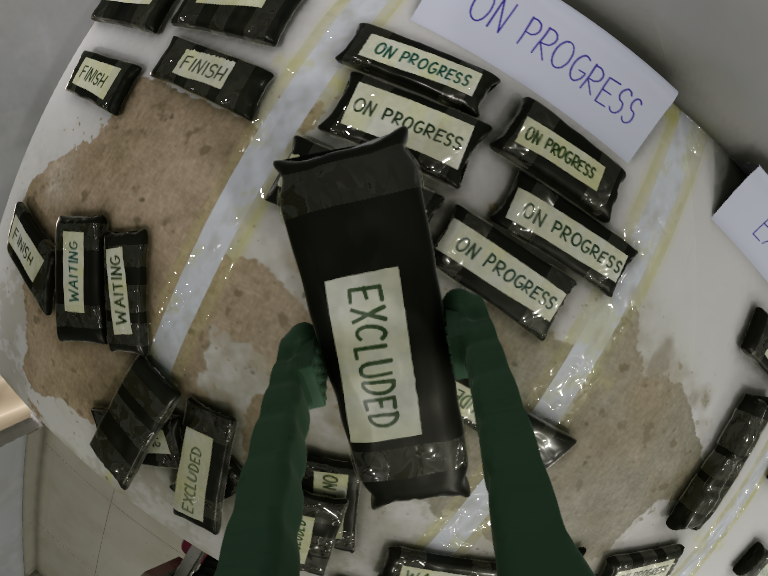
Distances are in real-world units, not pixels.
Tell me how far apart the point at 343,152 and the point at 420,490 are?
5.63 inches

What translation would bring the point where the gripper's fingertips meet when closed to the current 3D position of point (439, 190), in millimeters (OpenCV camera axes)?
(40, -90, 106)

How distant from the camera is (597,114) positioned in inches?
10.31

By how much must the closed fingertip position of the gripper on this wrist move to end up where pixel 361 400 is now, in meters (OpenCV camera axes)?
(-0.009, 0.024, -0.020)

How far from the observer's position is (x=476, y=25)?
25.7 centimetres

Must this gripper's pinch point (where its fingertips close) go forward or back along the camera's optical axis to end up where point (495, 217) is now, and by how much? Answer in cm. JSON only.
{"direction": "forward", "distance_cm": 9.6}

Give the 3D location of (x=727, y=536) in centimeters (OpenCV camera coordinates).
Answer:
(42.9, 31.0, 29.4)

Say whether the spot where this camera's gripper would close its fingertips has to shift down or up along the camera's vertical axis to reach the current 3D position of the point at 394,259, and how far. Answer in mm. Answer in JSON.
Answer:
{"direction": "up", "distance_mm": 31}

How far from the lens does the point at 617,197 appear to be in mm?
273

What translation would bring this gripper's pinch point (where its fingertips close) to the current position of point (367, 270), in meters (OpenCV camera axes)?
(-0.006, -0.027, -0.024)

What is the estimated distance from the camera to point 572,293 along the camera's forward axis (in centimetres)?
28.0

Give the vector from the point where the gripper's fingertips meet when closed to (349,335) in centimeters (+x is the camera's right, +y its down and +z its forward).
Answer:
(-1.3, -0.2, -2.2)

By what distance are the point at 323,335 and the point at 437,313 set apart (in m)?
0.045

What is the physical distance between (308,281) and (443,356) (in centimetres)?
6.0

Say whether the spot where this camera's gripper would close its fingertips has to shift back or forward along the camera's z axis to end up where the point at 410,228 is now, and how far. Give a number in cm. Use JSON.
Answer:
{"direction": "back", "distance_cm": 2.4}

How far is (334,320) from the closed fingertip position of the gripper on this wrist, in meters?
0.030

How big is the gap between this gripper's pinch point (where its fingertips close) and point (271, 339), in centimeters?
14.7

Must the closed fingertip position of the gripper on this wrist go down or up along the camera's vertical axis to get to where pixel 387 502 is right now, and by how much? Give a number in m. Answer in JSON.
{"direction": "down", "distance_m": 0.074}

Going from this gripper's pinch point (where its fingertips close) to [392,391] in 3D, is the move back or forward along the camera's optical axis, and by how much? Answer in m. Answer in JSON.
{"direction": "back", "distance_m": 0.021}

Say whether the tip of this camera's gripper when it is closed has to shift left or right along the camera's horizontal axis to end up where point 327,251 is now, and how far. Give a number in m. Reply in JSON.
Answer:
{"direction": "left", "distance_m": 0.021}
